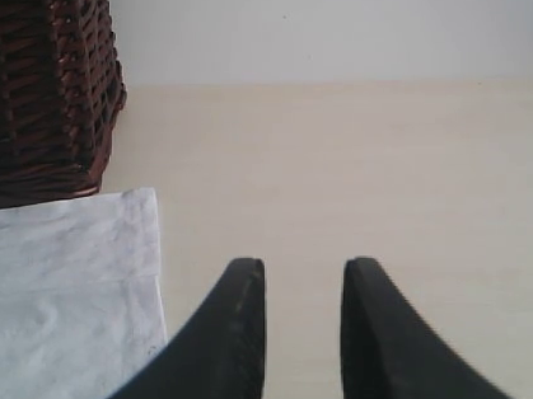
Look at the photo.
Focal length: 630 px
<question>What left-right shift would put the TCP in line with the basket seen at (10, 89)? Round it. Spell it out.</question>
<answer>nineteen centimetres left</answer>
<question>After a 40 centimetres push forward along its pointing axis, is the end effector still shy of the basket seen at (10, 89)? Reply YES or NO.</question>
<answer>NO</answer>
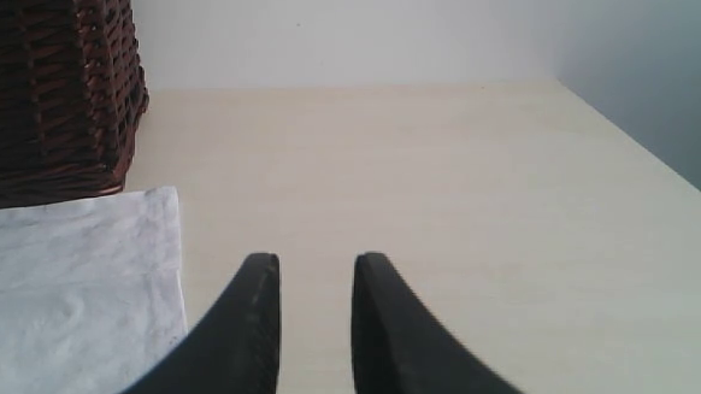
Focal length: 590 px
<question>What left-right shift would put the TCP in line with the basket seen at (39, 93)? Round it. Spell it out.</question>
<answer>nineteen centimetres left</answer>
<question>After a 13 centimetres push forward along its pointing axis, is the end effector still shy of the basket seen at (39, 93)? Reply YES or NO.</question>
<answer>YES</answer>
